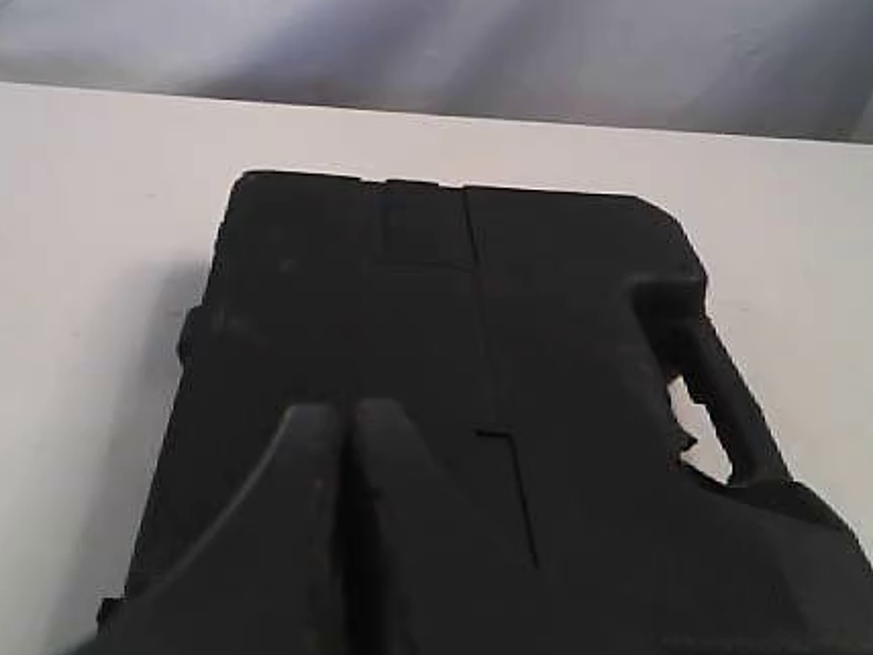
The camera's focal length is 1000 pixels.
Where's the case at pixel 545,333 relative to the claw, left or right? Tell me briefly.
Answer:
I'm going with right.
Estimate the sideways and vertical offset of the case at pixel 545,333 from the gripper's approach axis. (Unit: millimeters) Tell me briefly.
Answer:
It's 71 mm right and 80 mm down.
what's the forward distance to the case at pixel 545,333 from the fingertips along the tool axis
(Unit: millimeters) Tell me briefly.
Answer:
Around 217 mm to go.
